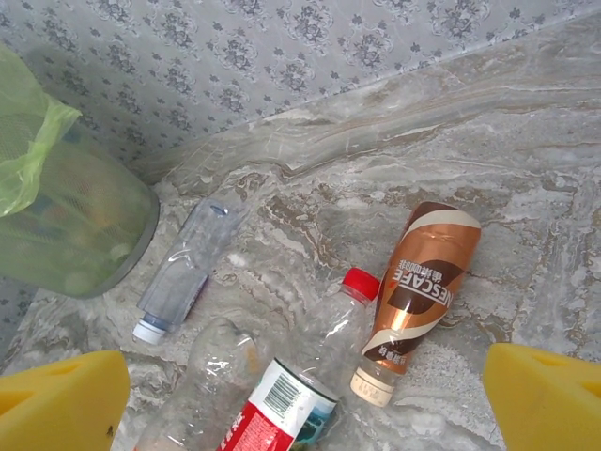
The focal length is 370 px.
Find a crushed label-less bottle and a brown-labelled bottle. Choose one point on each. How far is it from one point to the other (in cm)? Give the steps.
Crushed label-less bottle: pixel (212, 381), depth ≈ 31.8 cm
Brown-labelled bottle: pixel (421, 282), depth ≈ 27.6 cm
Difference across the image ≈ 19.2 cm
Depth difference = 31.8 − 27.6 = 4.2 cm
Distance = √(difference across the image² + depth difference²) = √(19.2² + 4.2²) = 19.7 cm
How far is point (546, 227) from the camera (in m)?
0.31
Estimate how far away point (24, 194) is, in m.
0.39
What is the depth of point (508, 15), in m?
0.43
